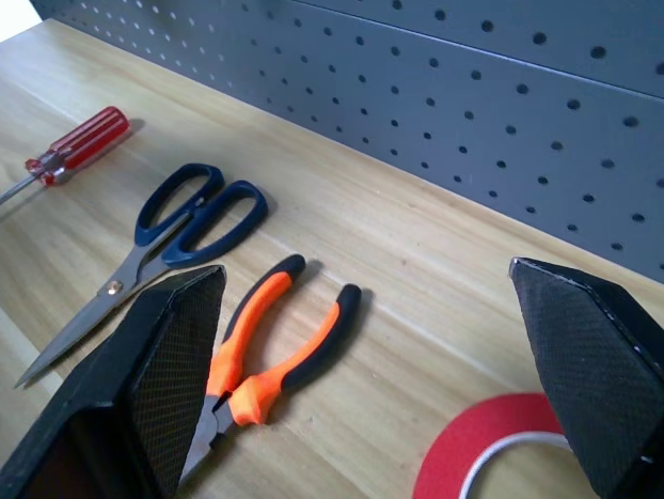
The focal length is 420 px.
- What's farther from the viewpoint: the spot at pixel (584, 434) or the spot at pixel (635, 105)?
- The spot at pixel (635, 105)
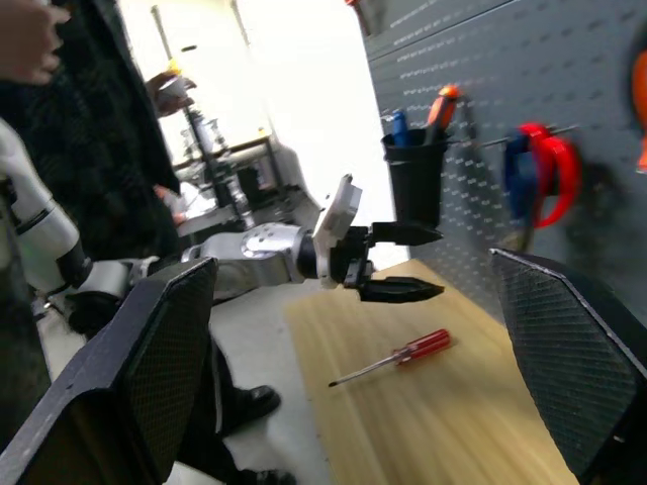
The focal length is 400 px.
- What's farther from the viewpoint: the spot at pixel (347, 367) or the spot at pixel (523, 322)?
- The spot at pixel (347, 367)
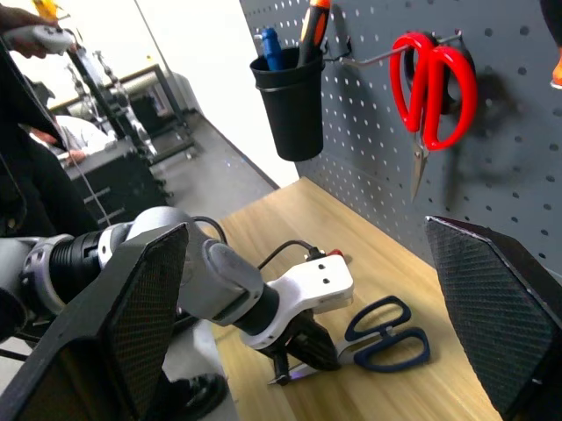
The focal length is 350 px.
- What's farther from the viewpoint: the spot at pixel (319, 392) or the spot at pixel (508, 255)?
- The spot at pixel (319, 392)
